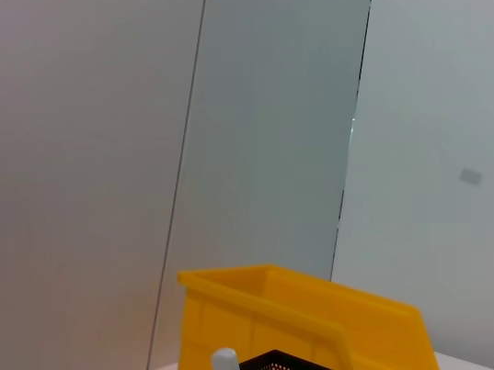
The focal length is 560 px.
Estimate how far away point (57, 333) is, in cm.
49.3
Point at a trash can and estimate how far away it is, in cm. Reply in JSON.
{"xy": [304, 316], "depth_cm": 44.4}
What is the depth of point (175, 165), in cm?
59.2
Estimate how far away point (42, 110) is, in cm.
45.7
